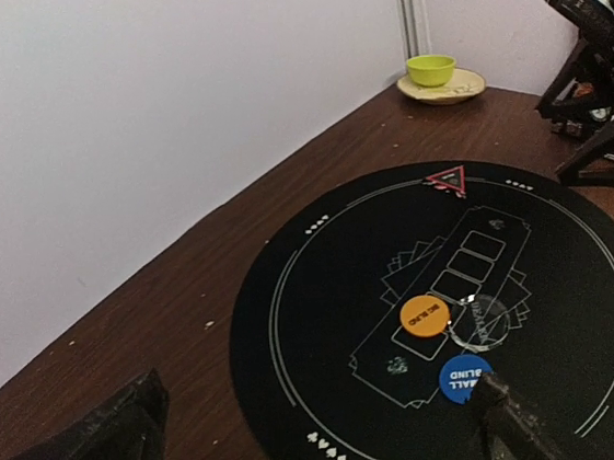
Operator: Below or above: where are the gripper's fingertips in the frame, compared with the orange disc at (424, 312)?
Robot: Below
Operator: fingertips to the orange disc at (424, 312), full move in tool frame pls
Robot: Right by 10.6 cm, down by 14.8 cm, forward by 20.7 cm
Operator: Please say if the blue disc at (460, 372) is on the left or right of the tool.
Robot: Right
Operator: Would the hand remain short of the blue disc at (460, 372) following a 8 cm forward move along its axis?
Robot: Yes
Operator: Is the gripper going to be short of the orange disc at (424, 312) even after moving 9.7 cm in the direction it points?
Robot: Yes
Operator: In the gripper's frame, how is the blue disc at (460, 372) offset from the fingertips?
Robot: Right by 12.6 cm, down by 16.1 cm, forward by 13.6 cm
